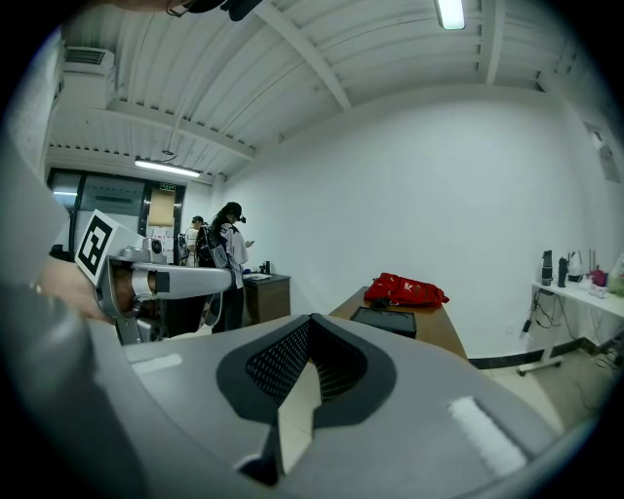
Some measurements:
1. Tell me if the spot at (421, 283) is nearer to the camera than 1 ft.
No
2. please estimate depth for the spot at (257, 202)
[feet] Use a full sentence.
Measured from the camera, the spot at (257, 202) is 7.1 ft away.
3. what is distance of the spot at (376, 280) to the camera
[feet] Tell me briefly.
The spot at (376, 280) is at a depth of 3.4 ft.
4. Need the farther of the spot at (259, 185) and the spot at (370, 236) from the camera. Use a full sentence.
From the camera's viewpoint, the farther of the spot at (259, 185) and the spot at (370, 236) is the spot at (259, 185).
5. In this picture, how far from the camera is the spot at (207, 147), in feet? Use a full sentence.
The spot at (207, 147) has a depth from the camera of 6.6 ft.
